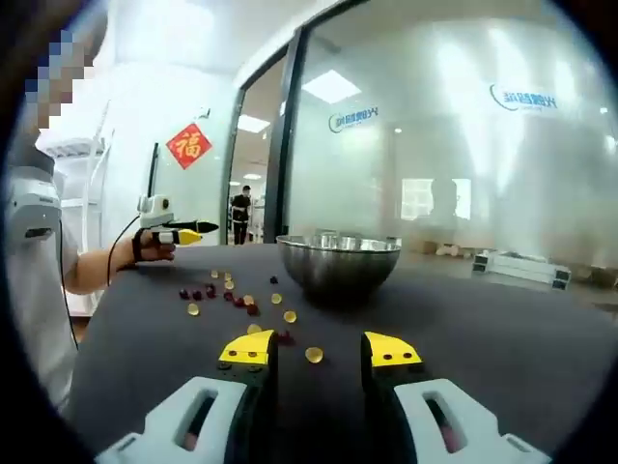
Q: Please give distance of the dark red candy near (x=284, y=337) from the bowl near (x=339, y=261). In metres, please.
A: approximately 0.110 metres
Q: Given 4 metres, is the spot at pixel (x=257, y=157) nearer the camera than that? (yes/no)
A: yes
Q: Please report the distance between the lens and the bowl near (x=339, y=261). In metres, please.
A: approximately 0.245 metres
